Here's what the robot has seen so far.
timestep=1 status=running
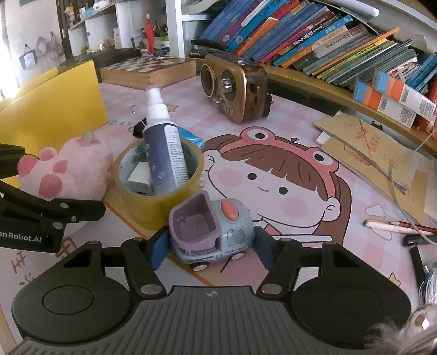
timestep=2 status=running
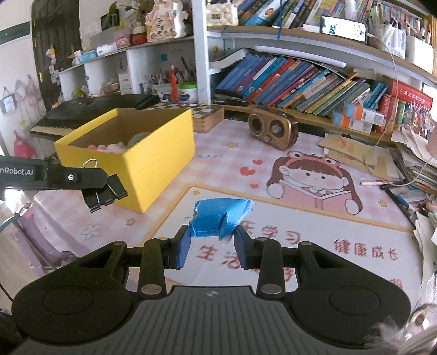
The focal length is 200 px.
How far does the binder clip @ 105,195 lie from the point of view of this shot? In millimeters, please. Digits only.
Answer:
184
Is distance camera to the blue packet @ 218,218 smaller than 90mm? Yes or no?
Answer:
No
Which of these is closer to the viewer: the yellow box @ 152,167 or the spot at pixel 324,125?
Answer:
yellow box @ 152,167
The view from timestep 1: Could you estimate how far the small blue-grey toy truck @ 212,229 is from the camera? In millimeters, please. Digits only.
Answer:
113
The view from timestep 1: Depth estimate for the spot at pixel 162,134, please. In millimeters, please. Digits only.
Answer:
169
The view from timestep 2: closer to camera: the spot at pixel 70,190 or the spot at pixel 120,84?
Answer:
spot at pixel 70,190
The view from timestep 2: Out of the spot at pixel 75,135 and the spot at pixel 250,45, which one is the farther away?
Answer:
spot at pixel 250,45
